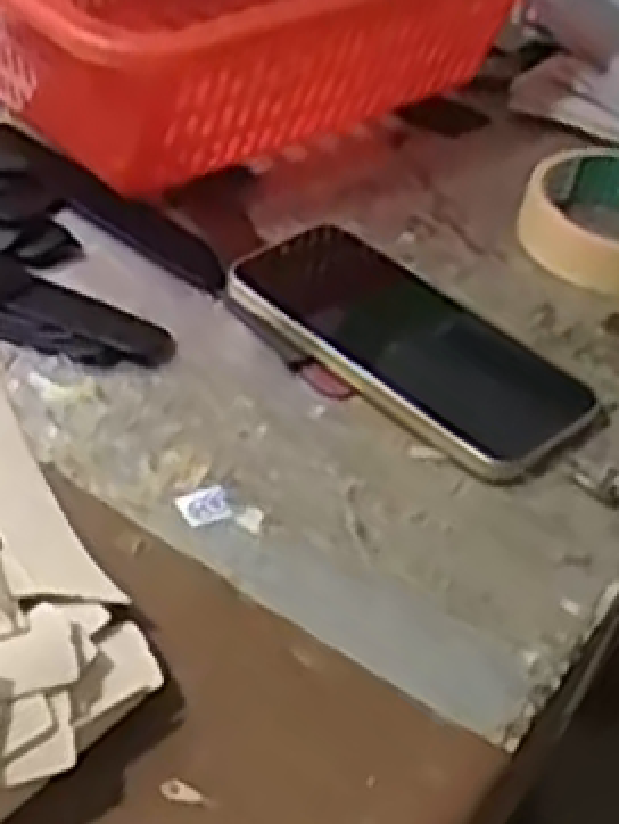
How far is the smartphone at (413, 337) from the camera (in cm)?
61.8
